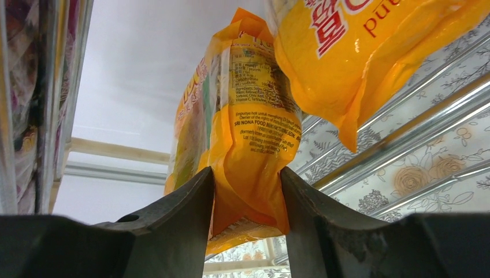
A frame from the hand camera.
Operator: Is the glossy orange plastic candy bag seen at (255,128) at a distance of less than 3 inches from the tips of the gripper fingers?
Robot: Yes
